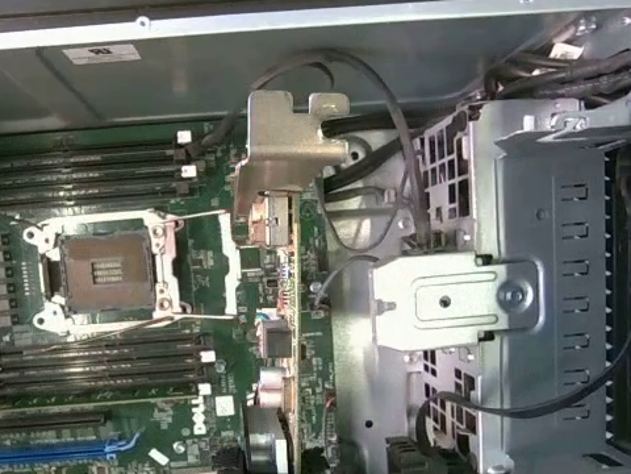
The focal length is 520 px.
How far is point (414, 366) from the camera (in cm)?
36.2
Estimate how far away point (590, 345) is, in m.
0.270
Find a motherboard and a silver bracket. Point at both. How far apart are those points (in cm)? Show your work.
Motherboard: at (59, 302), depth ≈ 33.8 cm
Silver bracket: at (435, 302), depth ≈ 26.4 cm
Offset in the image plane ≈ 22.0 cm
Depth offset = 33.8 - 26.4 = 7.4 cm
Straight-line distance = √(offset in the image plane² + depth offset²) = √(22.0² + 7.4²) = 23.2 cm
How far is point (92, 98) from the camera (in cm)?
27.9
